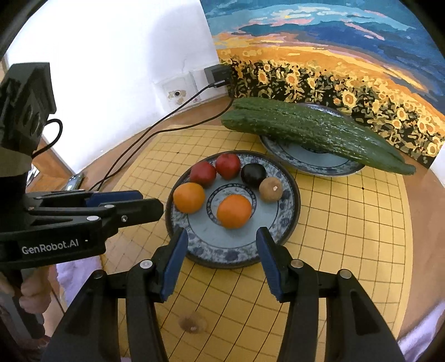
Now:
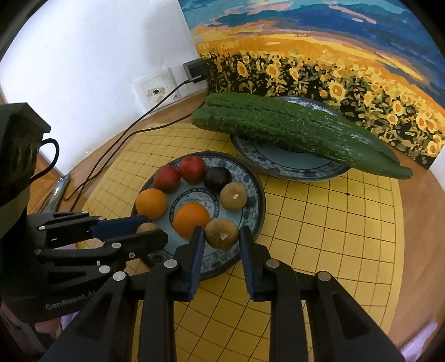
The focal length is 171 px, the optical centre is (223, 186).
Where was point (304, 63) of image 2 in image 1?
[320, 74]
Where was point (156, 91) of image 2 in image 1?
[176, 93]
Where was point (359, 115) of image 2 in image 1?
[368, 121]
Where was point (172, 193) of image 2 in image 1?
[208, 187]
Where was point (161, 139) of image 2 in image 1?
[186, 139]
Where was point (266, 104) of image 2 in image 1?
[292, 109]
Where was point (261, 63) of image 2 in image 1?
[281, 71]
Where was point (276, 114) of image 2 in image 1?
[303, 119]
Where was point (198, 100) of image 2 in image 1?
[217, 104]
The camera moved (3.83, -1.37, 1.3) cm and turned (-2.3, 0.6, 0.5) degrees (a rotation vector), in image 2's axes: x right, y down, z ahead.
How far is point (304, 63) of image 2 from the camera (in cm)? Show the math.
In image 1: (320, 74)
Lens distortion: too large to triangulate
Estimated depth ≈ 18.5 cm
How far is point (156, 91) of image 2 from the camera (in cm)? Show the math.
In image 1: (176, 93)
Lens distortion: too large to triangulate
Estimated depth ≈ 32.4 cm
